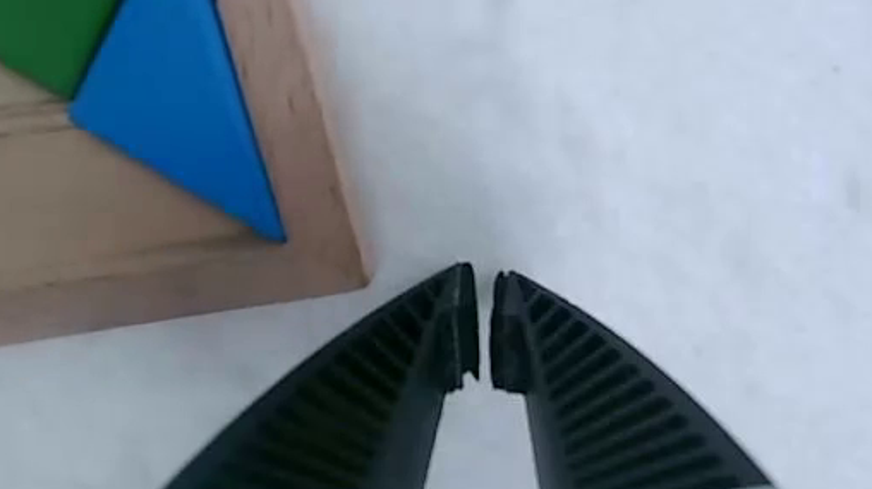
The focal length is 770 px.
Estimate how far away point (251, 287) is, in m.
0.121
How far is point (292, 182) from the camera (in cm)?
11.5
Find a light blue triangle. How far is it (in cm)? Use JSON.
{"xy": [172, 84], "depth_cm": 10.8}
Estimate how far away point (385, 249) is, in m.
0.127
